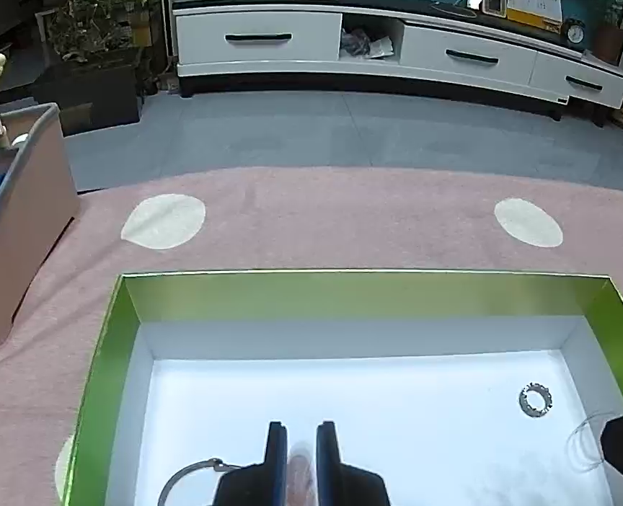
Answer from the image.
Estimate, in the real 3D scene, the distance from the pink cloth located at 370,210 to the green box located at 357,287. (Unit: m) Approximately 0.17 metres
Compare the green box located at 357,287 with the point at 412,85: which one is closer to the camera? The green box located at 357,287
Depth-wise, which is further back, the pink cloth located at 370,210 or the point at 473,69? The point at 473,69
